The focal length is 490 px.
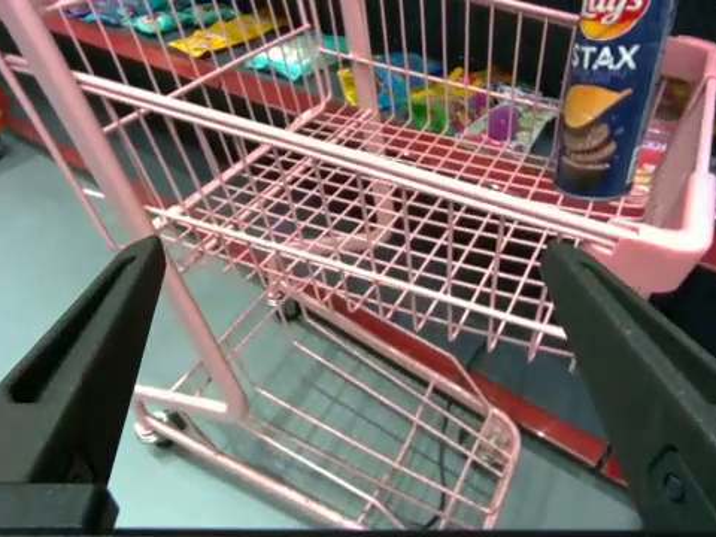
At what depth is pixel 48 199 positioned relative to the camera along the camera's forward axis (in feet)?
4.65

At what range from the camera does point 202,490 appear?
2.671 ft

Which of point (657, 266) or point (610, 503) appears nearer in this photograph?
point (657, 266)

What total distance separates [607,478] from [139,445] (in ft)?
2.71

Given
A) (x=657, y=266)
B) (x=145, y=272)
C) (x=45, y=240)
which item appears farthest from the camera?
(x=45, y=240)

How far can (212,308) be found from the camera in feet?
3.63

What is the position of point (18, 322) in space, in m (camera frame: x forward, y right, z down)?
(1.098, -0.811, 0.130)

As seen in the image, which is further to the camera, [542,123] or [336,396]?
[336,396]

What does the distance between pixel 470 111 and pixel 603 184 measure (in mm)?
360

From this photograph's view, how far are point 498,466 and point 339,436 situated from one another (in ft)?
0.90

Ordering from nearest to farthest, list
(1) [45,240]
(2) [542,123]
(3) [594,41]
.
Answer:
(3) [594,41]
(2) [542,123]
(1) [45,240]

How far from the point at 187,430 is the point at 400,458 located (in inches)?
14.59

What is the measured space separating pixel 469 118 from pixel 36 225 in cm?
125.0

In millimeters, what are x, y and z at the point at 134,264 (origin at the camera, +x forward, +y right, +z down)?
(112, -53, -1)

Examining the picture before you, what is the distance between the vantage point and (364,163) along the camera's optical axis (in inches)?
9.89

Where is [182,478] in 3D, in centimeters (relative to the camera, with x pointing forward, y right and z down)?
(83.2, -31.0, 37.0)

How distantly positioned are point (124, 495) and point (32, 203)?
102.4 cm

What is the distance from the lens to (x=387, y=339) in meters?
0.99

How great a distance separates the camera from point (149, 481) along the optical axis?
82.9 cm

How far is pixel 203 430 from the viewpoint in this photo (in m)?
0.89

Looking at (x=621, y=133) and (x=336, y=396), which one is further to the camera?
(x=336, y=396)

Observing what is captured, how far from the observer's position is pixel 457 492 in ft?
2.64

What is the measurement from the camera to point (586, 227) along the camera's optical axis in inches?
8.68
